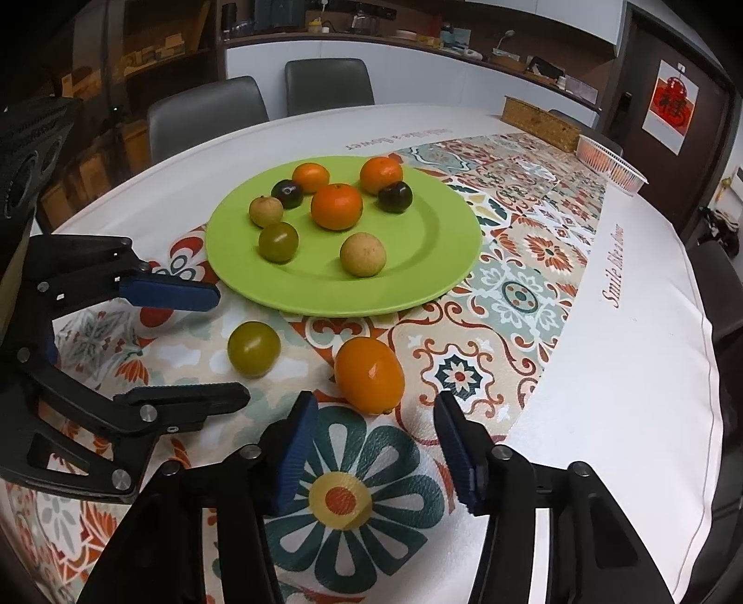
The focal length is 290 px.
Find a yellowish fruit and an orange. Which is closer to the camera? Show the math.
Yellowish fruit: at (362, 252), depth ≈ 16.9 cm
Orange: at (370, 378), depth ≈ 12.1 cm
Depths: 12.1 < 16.9
Closer: orange
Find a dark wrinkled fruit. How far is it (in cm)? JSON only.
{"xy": [287, 192], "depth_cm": 21.5}
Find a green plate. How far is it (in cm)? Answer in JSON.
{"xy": [432, 244], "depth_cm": 20.5}
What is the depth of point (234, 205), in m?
0.210
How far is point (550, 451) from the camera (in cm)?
12.7
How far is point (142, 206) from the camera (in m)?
0.246
